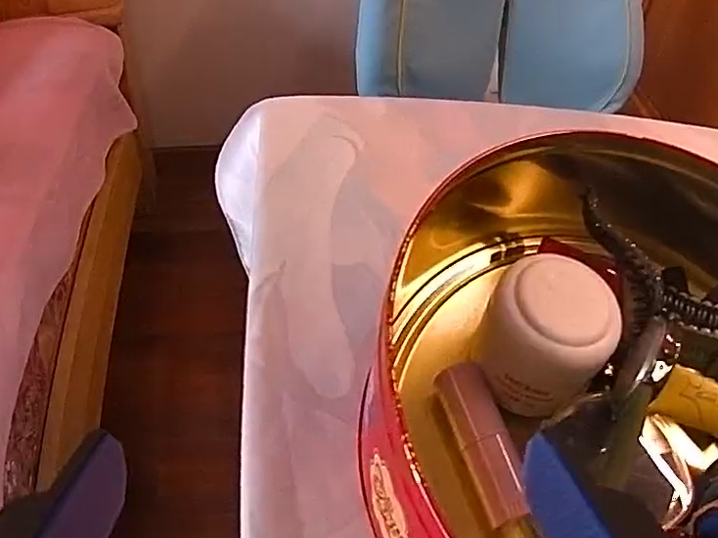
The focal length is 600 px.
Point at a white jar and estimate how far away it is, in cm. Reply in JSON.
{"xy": [553, 318], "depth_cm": 22.7}
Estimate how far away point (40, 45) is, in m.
0.824
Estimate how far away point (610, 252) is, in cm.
28.4
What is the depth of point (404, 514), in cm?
18.0
